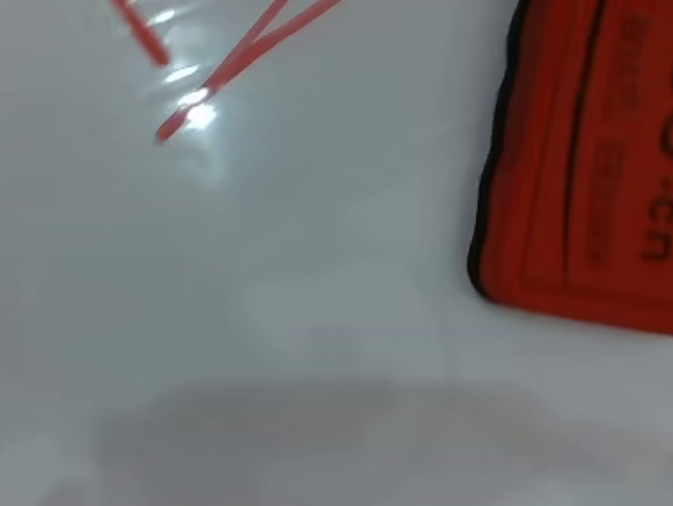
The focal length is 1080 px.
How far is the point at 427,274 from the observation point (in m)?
0.250

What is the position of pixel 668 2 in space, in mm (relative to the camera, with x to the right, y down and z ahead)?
(76, -58, 257)

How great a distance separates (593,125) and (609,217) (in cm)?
2.2

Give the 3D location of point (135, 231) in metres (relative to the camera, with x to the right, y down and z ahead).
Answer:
(-0.046, -0.005, 0.244)

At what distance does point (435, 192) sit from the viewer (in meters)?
0.252

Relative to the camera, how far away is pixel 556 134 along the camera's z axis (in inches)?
9.98

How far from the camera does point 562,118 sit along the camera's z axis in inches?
9.98

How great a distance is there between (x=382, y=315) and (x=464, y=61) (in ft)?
0.204

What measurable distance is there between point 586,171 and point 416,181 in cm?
3.9

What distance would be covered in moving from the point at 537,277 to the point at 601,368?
0.026 meters

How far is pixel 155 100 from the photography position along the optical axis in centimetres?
24.5

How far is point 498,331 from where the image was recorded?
250 millimetres

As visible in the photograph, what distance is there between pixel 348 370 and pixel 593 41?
0.095 meters

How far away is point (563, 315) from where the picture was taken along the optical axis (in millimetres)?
253

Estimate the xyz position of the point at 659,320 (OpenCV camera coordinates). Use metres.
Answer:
(0.075, 0.016, 0.255)

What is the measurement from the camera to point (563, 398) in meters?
0.251

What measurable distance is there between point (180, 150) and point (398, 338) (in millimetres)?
66

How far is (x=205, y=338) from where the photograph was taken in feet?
0.796
